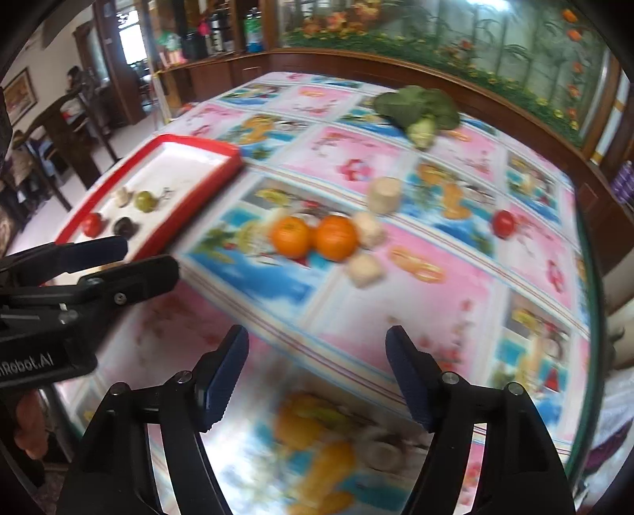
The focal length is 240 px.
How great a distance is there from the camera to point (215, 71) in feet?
3.42

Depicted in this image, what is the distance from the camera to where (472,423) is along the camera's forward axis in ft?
0.16

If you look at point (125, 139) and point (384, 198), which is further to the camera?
point (125, 139)

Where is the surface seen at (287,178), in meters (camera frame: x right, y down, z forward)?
(-0.031, -0.095, 0.257)

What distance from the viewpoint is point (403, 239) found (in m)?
0.21

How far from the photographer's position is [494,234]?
21.5 centimetres

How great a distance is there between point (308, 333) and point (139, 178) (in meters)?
0.33

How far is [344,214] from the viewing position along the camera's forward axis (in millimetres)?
226

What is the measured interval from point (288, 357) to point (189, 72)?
2302 mm

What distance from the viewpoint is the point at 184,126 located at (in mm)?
352

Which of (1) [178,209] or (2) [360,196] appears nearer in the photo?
(1) [178,209]

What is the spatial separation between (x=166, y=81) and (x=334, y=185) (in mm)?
2155

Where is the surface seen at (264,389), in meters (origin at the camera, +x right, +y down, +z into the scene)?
(-0.034, 0.085, 0.147)

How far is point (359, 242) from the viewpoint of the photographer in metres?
0.19

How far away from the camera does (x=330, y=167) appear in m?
0.27

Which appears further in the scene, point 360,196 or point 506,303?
point 360,196

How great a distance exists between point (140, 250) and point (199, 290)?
0.07 metres
